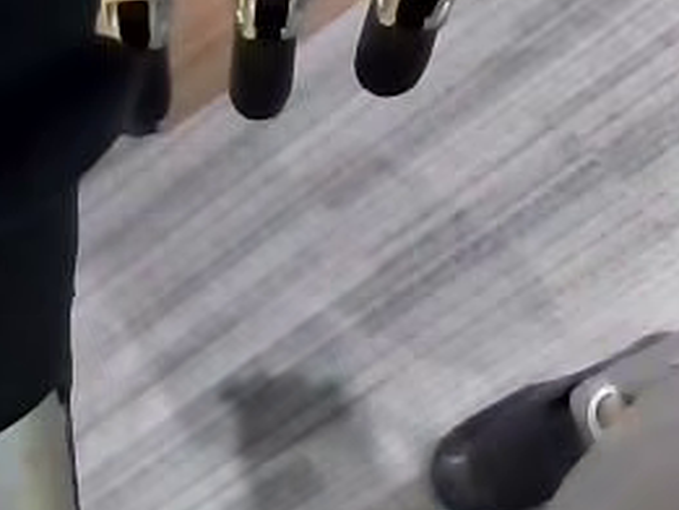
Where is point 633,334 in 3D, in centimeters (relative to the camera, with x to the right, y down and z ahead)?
(18.7, 5.3, 58.5)

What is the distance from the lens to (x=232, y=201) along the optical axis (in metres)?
0.641

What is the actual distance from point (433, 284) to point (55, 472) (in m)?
0.549

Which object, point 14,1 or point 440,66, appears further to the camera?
point 440,66

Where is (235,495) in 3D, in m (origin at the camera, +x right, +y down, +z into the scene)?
(-0.078, 0.183, 0.598)

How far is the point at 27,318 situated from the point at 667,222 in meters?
0.588

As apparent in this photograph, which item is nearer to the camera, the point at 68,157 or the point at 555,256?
the point at 68,157

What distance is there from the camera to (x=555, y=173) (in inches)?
24.08

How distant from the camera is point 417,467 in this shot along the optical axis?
586 millimetres

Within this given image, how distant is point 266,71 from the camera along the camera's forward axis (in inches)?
6.88

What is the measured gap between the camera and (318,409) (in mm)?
602

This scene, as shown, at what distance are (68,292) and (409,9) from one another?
11.5 centimetres

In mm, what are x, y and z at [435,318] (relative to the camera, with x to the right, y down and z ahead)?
(66, 45, 603)

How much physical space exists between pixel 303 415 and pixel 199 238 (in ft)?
0.537

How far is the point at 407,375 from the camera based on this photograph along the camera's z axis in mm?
598

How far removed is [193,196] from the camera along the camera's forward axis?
2.123 ft

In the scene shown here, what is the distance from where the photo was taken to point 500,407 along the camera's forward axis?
0.583 metres

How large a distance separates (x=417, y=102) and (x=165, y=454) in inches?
13.14

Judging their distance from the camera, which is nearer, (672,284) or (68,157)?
(68,157)

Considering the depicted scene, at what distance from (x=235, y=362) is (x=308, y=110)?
8.22 inches

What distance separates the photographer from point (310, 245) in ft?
2.052
